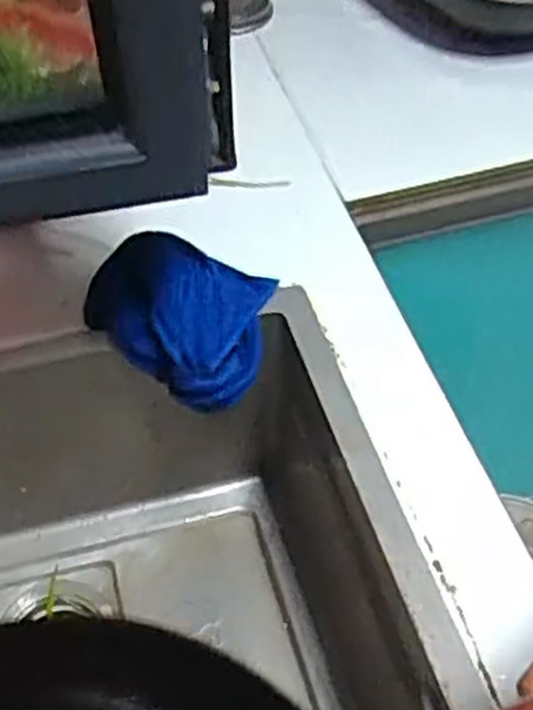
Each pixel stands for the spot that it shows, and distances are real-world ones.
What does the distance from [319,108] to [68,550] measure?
0.549 m

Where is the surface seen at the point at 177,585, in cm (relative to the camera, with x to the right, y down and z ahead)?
(-8.1, 20.9, 73.4)

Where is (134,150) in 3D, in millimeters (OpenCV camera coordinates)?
(-72, -105, 469)

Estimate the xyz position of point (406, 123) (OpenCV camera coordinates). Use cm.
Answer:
(14.8, -24.1, 99.1)

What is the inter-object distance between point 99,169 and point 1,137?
0.173 feet

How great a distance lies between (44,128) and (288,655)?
453 millimetres

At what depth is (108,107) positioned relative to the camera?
1.527 ft

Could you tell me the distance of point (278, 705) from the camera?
13.38 inches

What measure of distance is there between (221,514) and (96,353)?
0.701 feet

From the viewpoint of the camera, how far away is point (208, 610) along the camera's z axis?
0.718 metres

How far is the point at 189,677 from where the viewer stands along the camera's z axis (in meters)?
0.348

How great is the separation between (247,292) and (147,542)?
258mm

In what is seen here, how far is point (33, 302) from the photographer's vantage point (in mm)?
714

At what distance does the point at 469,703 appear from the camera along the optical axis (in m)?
0.447

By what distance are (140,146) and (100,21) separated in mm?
62

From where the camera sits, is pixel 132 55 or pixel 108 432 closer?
pixel 132 55

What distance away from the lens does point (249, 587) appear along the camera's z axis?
73.2 cm

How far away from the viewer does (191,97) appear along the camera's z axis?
49.8cm

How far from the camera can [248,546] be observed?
76.1 cm
